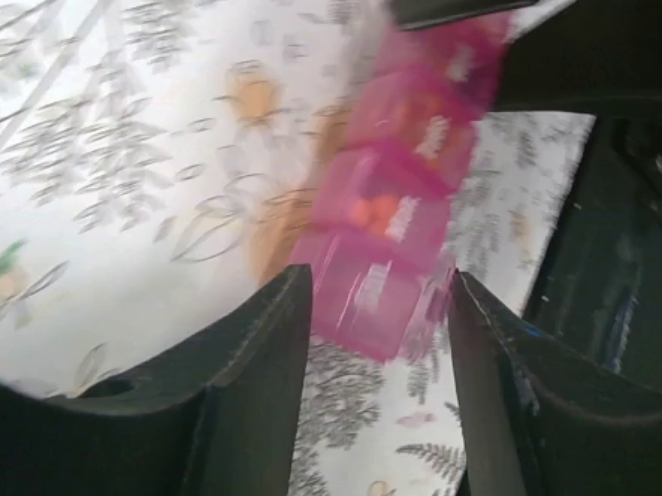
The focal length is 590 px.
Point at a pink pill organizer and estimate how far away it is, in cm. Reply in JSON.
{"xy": [371, 244], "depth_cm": 16.7}
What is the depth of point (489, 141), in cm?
25.9
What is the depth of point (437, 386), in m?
0.23
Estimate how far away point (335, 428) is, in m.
0.20
